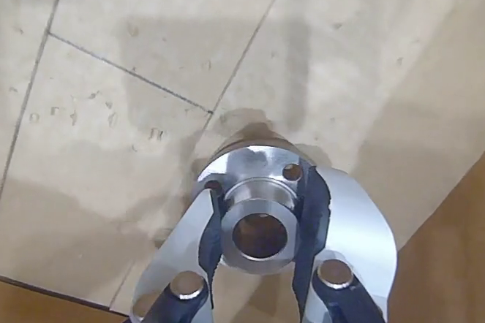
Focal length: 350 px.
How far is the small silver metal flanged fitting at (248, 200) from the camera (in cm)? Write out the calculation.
Real size ≈ 4.8 cm
Opposite edges: (236, 268), (259, 139)
Size in pixels = √((259 - 236)² + (268 - 139)²) = 131 px
Depth = focal length · real size / size in pixels = 350 · 4.8 / 131 = 12.8 cm
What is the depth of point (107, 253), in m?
0.158
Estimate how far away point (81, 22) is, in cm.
11.3
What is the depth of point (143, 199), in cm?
14.8
